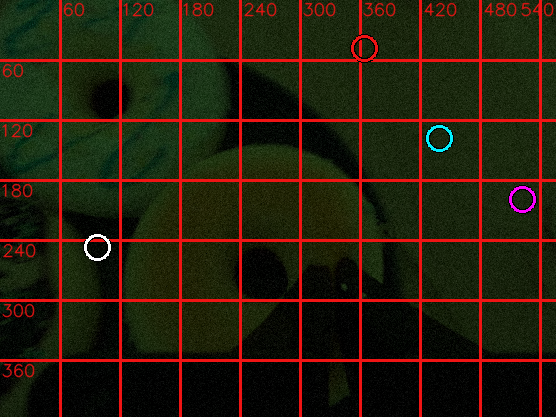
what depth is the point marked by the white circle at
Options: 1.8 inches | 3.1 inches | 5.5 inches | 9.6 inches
5.5 inches
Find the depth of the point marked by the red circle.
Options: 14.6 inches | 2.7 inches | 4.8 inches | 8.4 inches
8.4 inches
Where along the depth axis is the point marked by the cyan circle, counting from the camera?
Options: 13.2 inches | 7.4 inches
7.4 inches
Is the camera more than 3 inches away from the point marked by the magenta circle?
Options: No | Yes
Yes
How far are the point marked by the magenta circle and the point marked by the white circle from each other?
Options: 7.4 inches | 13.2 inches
7.4 inches
